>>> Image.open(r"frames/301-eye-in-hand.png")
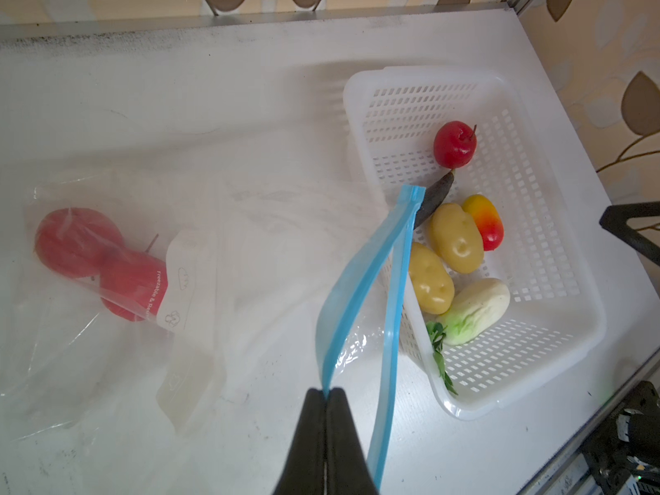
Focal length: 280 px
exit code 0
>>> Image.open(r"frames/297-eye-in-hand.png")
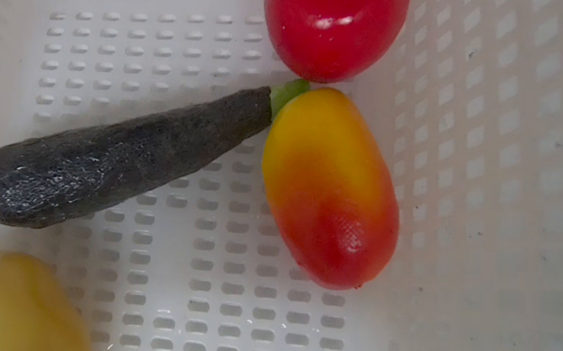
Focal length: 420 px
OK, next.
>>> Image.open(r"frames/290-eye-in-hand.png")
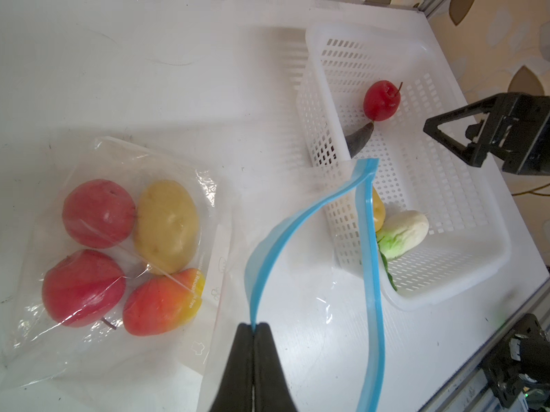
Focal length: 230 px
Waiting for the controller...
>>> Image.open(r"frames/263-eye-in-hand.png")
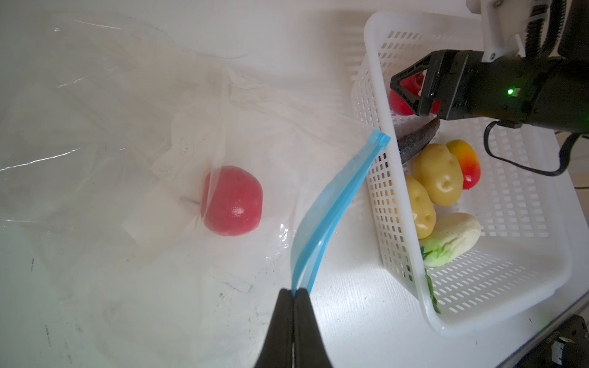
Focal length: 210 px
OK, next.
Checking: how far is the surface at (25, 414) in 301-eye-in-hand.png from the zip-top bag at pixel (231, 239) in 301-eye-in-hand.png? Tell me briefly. Just about 22.9 cm.
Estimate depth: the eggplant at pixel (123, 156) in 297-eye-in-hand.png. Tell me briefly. Roughly 17.5 cm from the viewpoint.
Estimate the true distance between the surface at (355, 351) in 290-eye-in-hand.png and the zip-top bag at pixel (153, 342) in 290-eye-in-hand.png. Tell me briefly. About 26.4 cm apart.
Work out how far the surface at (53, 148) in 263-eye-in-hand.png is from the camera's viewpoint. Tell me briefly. Roughly 22.5 cm.
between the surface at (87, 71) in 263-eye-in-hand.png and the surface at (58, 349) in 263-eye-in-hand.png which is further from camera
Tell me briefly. The farther one is the surface at (87, 71) in 263-eye-in-hand.png.
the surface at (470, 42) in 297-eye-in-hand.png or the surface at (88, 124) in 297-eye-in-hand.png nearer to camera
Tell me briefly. The nearer one is the surface at (470, 42) in 297-eye-in-hand.png.
